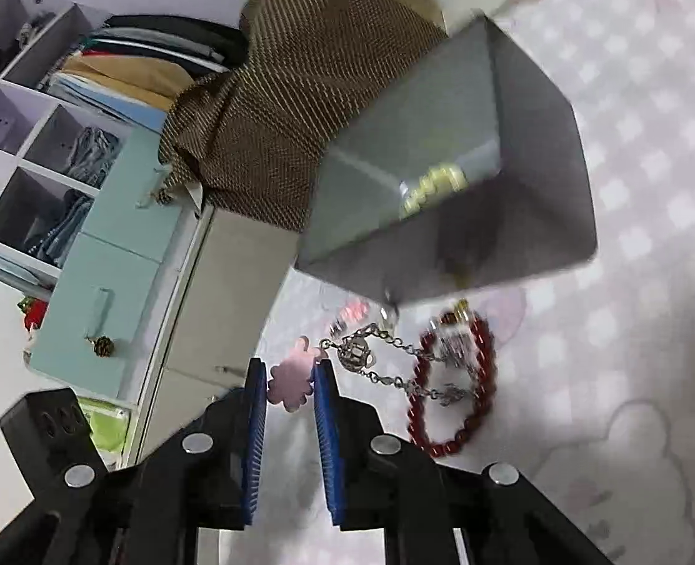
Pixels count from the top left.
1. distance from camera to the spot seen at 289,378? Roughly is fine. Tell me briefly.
Approximately 0.13 metres.
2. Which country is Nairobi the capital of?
Kenya
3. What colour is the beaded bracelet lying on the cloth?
Dark red
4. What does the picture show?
A gripper is by a pink charm on a chain, with a beaded bracelet and an open grey container on a pale cloth, and drawers and shelves of folded clothes behind.
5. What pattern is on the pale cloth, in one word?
Checked
